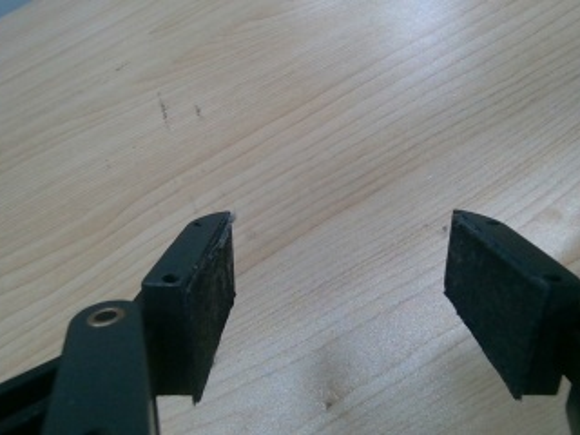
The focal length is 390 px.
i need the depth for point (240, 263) Approximately 7.1 in.
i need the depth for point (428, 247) Approximately 6.2 in.
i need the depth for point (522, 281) Approximately 2.9 in.
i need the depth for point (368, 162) Approximately 7.4 in.
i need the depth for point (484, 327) Approximately 3.5 in.
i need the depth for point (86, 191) Approximately 9.3 in.
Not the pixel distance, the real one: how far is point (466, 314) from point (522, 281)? Approximately 1.0 in.
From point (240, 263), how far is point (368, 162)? Approximately 3.0 in.
